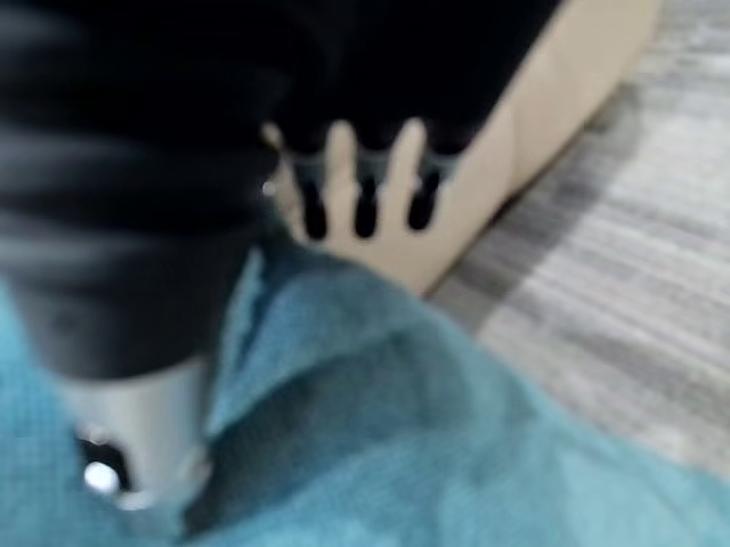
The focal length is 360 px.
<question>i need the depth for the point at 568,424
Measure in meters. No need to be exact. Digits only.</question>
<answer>0.14</answer>
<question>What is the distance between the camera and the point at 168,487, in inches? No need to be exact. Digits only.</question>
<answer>3</answer>
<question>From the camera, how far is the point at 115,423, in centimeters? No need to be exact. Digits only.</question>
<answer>6</answer>
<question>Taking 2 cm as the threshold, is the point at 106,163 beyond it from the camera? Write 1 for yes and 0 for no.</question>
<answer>1</answer>
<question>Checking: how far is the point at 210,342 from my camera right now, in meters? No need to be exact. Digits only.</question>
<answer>0.07</answer>
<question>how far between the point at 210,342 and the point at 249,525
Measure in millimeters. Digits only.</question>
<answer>49</answer>
